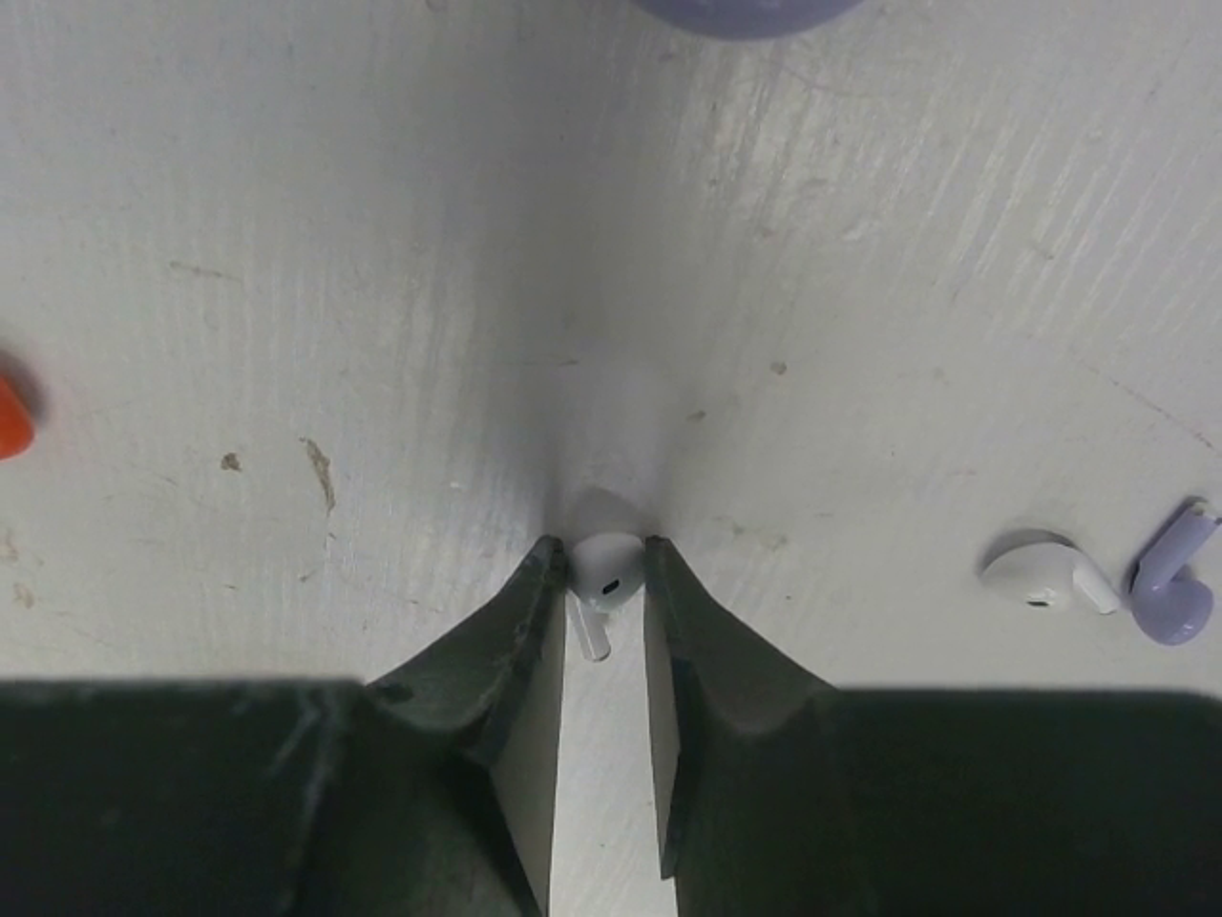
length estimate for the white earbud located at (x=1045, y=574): 3 centimeters
